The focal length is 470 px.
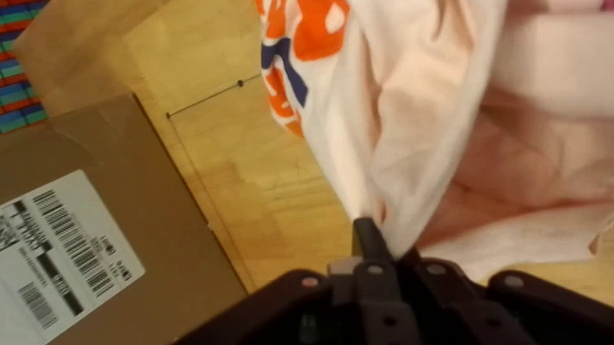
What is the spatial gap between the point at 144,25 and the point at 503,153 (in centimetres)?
31.2

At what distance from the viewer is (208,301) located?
437 mm

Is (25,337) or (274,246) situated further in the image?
(274,246)

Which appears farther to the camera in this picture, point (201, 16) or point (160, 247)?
point (160, 247)

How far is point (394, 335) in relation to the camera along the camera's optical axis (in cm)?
9.3

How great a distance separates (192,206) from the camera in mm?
455

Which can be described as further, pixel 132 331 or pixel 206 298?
pixel 206 298

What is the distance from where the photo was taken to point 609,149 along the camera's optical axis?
18.7cm

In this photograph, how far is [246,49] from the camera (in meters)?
0.34

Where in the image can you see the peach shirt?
[412,80]

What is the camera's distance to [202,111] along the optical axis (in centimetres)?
39.7

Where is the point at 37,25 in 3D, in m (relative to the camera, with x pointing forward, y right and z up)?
(0.492, -0.285, 0.156)

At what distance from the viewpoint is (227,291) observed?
1.499 ft

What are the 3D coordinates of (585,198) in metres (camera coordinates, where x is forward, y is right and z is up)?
(0.196, 0.114, -0.011)

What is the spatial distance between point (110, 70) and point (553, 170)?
1.303 ft

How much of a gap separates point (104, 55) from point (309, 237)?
0.857 ft

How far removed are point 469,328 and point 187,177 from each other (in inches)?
15.24

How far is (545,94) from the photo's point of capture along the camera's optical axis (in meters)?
0.19
